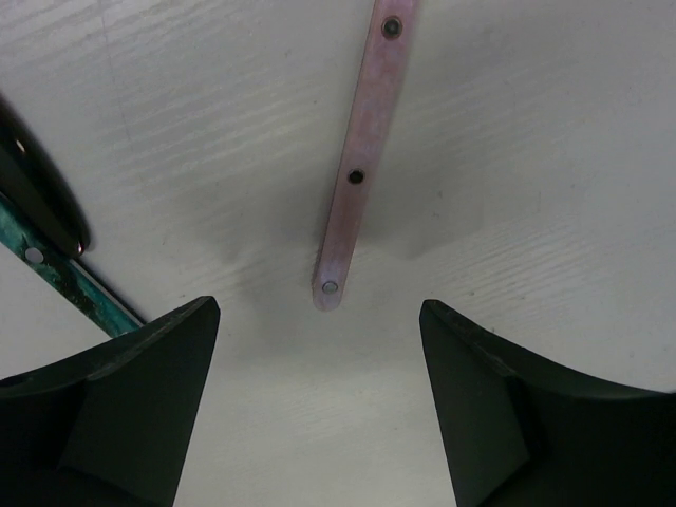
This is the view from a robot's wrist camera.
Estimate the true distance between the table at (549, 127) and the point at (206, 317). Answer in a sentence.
Taking depth into account, the table at (549, 127) and the point at (206, 317) are 0.134 m apart.
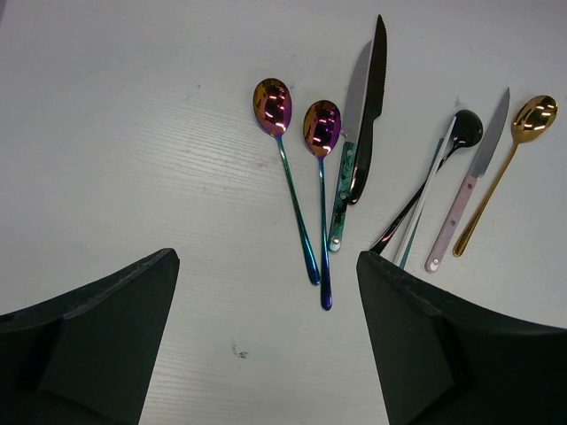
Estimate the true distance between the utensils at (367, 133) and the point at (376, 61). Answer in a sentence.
Taking depth into account, the utensils at (367, 133) and the point at (376, 61) are 0.082 m apart.
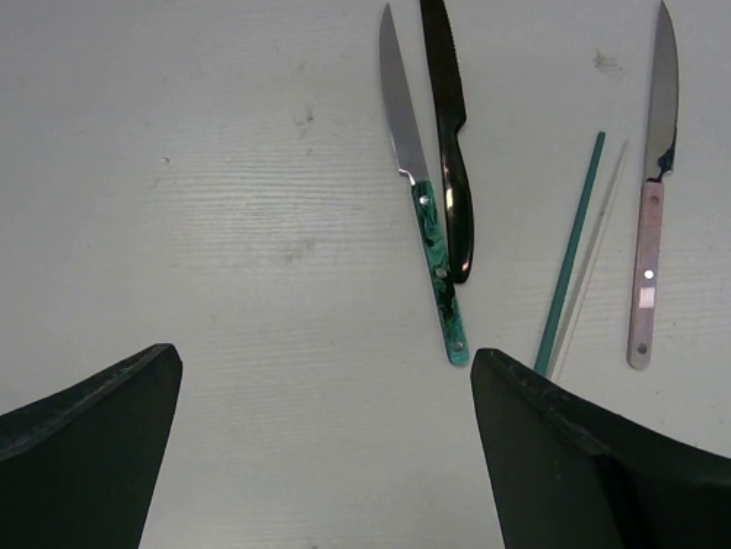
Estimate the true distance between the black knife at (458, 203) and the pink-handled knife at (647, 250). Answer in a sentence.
Taking depth into account, the black knife at (458, 203) and the pink-handled knife at (647, 250) are 0.120 m apart.
